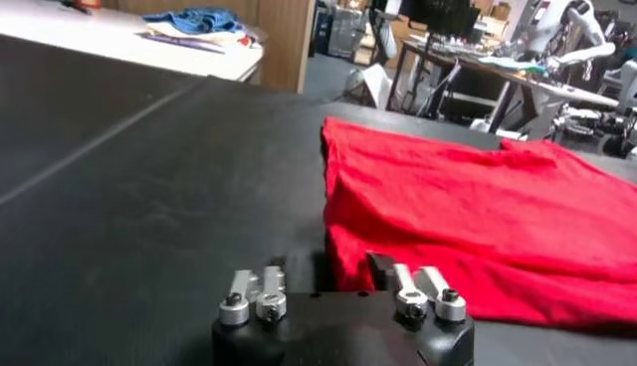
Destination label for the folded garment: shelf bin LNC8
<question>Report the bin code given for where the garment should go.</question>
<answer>The garment should go to shelf bin LNC8.</answer>
<question>What depth does the camera see the spot at pixel <587, 44> at? Round it.</question>
<answer>The camera is 233 cm from the spot at pixel <587, 44>.</answer>
<question>What's the depth to the spot at pixel <123, 264>? Round it.</question>
<answer>It's 20 cm away.</answer>
<question>Depth reading at the spot at pixel <394, 40>? Round it.</question>
<answer>Somewhere near 368 cm.</answer>
<question>What distance separates the shirt at <478, 219> from the camera? Round it.</question>
<answer>33 cm.</answer>
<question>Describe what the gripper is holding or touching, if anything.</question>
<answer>It isn't clearly holding anything, but its right finger is at the edge of the red cloth.</answer>
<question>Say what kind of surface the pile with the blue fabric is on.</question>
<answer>On a white tabletop</answer>
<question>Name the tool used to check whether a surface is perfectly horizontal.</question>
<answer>A spirit level</answer>
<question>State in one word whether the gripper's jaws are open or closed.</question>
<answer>Open</answer>
